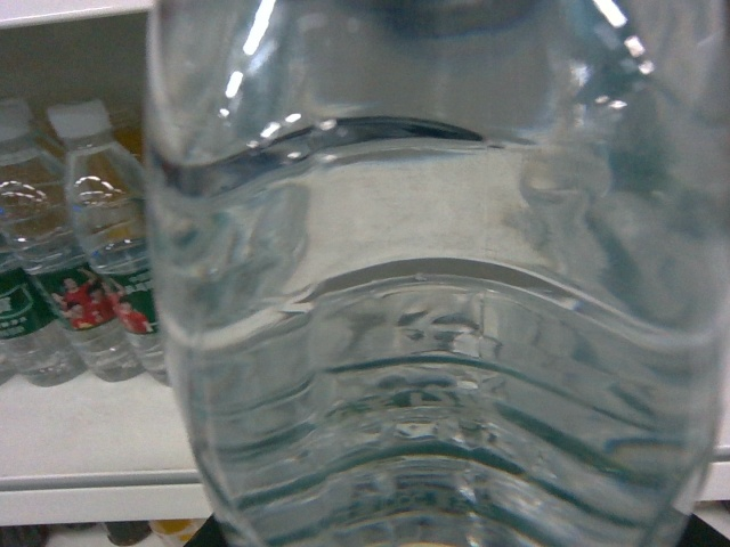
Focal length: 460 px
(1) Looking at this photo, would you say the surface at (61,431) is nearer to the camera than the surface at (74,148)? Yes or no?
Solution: no
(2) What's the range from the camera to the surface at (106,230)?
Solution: 30.7cm
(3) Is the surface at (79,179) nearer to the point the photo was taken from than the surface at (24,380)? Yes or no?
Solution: yes
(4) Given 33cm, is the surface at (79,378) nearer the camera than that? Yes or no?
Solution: no
